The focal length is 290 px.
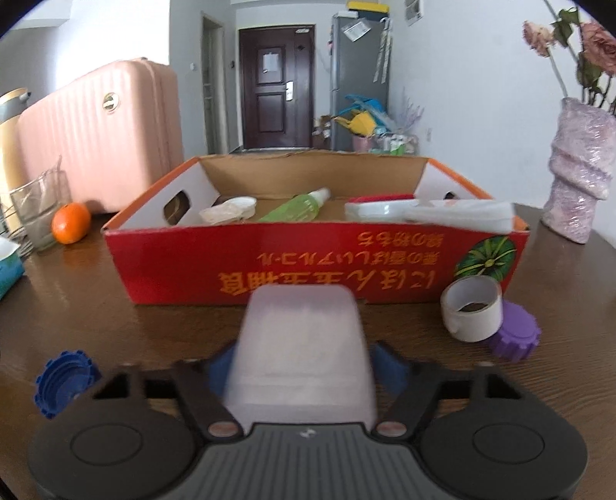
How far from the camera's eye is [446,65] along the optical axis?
42.86 inches

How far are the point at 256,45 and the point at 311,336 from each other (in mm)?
4838

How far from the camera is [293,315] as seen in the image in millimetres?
138

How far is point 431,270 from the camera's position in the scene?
0.633 ft

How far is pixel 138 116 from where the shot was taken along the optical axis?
28.2cm

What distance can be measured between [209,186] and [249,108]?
4452 millimetres

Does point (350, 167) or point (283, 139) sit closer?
point (350, 167)

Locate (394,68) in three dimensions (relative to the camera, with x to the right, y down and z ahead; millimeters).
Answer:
(783, -1921, 2025)

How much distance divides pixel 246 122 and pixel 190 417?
4821mm

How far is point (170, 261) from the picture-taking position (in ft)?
0.594

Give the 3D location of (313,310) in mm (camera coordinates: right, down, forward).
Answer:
(2, 16, 144)

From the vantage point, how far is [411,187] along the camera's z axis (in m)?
0.381

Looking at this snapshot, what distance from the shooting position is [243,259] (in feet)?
0.598

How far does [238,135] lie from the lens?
13.386 ft

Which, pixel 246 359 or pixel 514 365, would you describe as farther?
pixel 514 365

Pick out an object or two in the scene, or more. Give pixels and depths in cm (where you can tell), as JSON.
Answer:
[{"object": "pink vase", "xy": [577, 177]}, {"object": "red cardboard box", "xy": [269, 269], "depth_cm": 18.8}, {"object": "tipped white cup", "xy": [231, 209], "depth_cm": 27.9}, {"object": "pale translucent plastic box", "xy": [304, 346], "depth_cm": 12.0}, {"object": "white-and-red brush", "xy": [385, 207], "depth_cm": 21.2}, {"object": "green bottle", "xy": [296, 204], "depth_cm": 30.0}]

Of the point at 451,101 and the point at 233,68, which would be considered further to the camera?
the point at 233,68

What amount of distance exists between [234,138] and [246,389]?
4.555m
